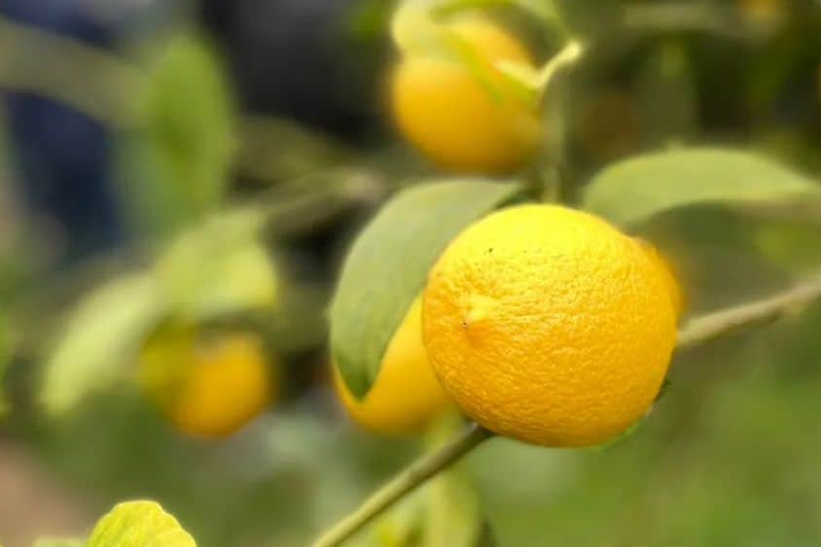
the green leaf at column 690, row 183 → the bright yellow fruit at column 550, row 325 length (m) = 0.074
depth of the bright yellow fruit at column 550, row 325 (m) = 0.489
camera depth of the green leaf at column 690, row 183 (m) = 0.535
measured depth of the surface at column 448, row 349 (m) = 0.490
